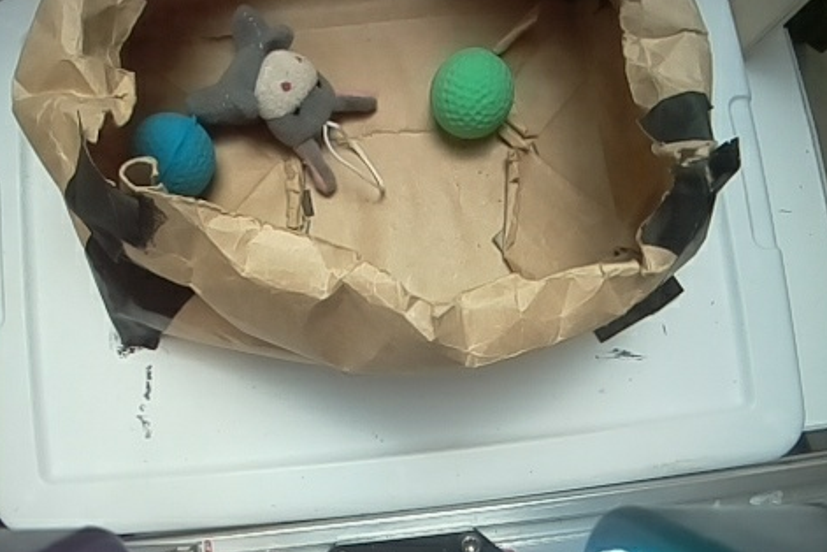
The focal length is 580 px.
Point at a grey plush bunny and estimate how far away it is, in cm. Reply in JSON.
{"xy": [269, 87], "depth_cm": 26.1}
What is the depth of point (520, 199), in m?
0.287
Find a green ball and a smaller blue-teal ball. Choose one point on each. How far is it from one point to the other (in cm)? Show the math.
Green ball: at (474, 95), depth: about 26.9 cm
Smaller blue-teal ball: at (174, 150), depth: about 26.5 cm
Gap across the image: about 14.3 cm
Depth gap = 26.9 - 26.5 = 0.4 cm
Distance = sqrt(gap across the image^2 + depth gap^2) = sqrt(14.3^2 + 0.4^2) = 14.3 cm
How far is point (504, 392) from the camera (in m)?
0.277
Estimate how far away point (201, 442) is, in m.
0.280
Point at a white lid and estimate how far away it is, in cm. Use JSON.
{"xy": [337, 438], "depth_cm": 27.8}
